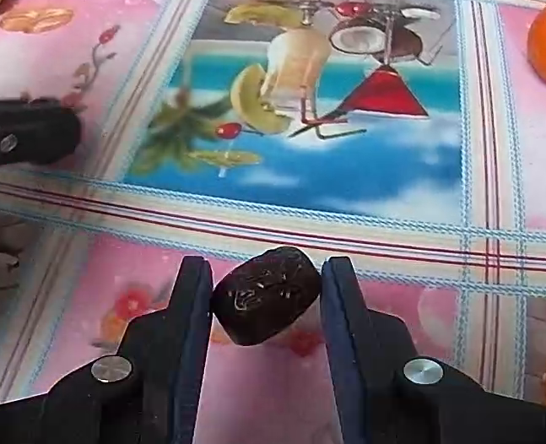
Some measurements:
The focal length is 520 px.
Prompt: point (235, 159) or point (536, 380) nearer to camera
Tell me briefly.
Response: Of point (235, 159) and point (536, 380), the one in front from the camera's view is point (536, 380).

Prompt: Point (360, 51) closer than point (373, 235)?
Response: no

Prompt: Is distance camera to point (323, 16) smaller than 30 cm?
Response: yes

Prompt: What's the depth to point (182, 370)? Tell me briefly.
Response: Seen from the camera, point (182, 370) lies at a depth of 8.4 cm.

Prompt: Say the depth of point (471, 43). Tell me briefly.
Response: The estimated depth of point (471, 43) from the camera is 20.5 cm.

